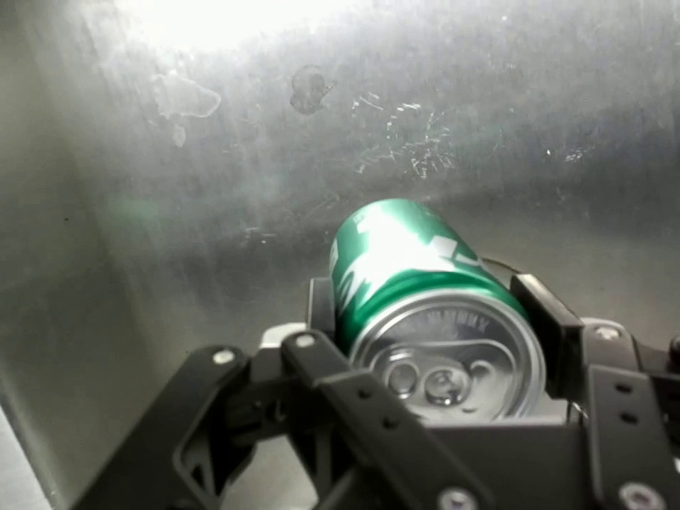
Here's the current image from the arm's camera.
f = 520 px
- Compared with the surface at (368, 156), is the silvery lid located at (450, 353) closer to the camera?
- Yep.
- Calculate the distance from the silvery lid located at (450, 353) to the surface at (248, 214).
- 177 millimetres.
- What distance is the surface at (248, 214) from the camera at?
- 289 millimetres.
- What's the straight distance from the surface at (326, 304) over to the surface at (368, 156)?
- 144 millimetres.
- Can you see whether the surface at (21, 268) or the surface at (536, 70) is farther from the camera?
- The surface at (536, 70).
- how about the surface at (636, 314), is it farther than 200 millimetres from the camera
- Yep.
